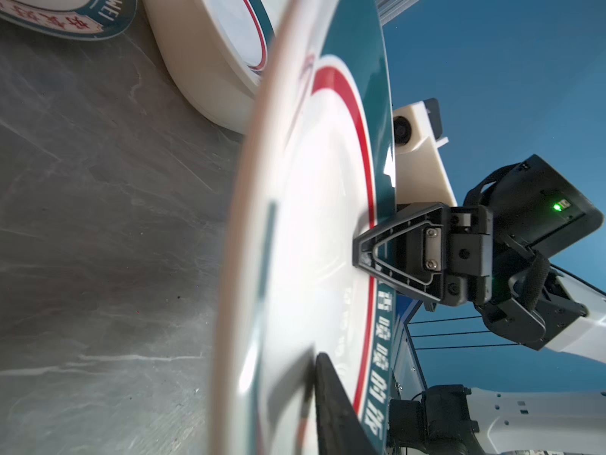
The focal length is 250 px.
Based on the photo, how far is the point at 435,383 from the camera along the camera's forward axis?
744 millimetres

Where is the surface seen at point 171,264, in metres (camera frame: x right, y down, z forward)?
(-0.109, 0.029, 0.207)

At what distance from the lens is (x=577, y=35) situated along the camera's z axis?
514mm

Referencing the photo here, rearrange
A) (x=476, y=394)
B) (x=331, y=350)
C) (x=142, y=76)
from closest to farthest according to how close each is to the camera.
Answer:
(x=331, y=350) < (x=142, y=76) < (x=476, y=394)

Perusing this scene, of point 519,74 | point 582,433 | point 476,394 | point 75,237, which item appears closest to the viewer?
point 75,237

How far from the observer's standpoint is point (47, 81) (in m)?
0.164

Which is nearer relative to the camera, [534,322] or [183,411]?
[183,411]

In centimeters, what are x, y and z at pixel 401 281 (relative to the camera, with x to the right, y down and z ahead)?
(6.5, 3.3, 17.4)

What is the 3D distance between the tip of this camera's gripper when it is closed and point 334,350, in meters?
0.031

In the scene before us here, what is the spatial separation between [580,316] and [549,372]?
0.562m

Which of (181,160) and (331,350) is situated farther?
(181,160)

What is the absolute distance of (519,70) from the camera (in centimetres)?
56.1

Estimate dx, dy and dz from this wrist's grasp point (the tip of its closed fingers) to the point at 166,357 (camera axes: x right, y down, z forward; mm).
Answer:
(-97, 41, 91)

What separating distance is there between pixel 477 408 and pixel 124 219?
1.646 ft

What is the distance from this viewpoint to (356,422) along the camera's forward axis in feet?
0.211

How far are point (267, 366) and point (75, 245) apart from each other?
0.539ft

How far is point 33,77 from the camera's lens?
158 mm

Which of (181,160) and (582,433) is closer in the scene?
(181,160)

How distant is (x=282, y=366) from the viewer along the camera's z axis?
0.242ft

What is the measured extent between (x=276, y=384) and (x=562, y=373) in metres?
0.851

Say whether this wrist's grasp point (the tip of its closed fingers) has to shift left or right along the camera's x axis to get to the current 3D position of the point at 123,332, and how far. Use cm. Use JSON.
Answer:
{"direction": "left", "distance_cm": 11.6}

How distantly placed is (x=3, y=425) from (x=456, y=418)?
0.491 m

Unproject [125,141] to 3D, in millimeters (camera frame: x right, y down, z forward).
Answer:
(-144, -65, 199)

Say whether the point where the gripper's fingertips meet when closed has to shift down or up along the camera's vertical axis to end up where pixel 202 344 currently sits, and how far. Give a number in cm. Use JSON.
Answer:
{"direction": "down", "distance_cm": 4.2}

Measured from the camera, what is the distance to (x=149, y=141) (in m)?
0.217

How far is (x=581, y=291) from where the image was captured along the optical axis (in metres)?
0.261

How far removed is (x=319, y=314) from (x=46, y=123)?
0.675 feet
